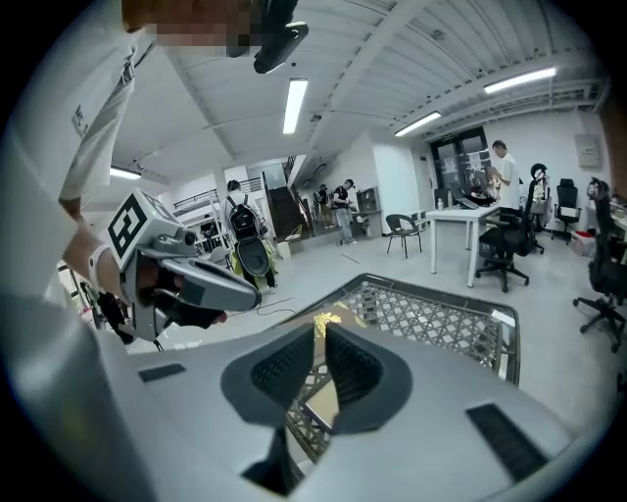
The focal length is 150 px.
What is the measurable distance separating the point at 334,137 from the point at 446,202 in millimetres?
3098

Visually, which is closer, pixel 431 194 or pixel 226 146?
pixel 226 146

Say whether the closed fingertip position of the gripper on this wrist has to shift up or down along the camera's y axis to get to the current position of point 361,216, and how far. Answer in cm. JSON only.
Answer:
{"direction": "up", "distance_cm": 88.6}

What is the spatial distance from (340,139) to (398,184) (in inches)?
76.53

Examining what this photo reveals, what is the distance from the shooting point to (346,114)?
232.3 centimetres

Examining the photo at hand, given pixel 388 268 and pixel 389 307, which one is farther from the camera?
pixel 388 268

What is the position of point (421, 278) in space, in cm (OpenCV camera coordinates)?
(123.1, 35.7, 154.7)

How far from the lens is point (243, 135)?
238.5 centimetres

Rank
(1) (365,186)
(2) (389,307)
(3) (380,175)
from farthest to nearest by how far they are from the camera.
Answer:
(1) (365,186) > (3) (380,175) > (2) (389,307)

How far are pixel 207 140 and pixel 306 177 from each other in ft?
15.195

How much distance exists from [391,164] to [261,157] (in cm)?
330.2

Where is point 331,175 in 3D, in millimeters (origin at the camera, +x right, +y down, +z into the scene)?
(457, -2664, 4972)

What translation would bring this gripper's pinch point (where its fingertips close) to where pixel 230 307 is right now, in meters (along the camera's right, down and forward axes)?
(-0.086, 0.008, 0.030)

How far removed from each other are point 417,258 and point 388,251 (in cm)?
58.1

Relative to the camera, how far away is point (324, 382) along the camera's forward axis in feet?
0.807

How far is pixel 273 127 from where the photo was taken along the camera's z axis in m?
2.429

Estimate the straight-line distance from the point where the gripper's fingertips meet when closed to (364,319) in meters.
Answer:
0.397

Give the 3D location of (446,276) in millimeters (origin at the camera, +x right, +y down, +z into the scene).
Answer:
(1527, 322, 1438)

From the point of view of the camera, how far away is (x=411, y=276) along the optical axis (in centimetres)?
167.1

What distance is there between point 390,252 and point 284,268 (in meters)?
2.104

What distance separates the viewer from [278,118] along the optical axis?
215.5 centimetres

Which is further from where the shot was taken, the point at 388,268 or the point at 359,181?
the point at 359,181

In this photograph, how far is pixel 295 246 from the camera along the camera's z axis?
12.707 ft

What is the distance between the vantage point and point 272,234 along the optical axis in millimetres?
5557

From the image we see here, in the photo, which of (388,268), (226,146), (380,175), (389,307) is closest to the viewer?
(389,307)

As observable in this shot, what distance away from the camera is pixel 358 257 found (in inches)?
106.02

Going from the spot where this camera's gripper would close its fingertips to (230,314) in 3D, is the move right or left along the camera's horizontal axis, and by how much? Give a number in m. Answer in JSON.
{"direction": "left", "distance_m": 1.192}
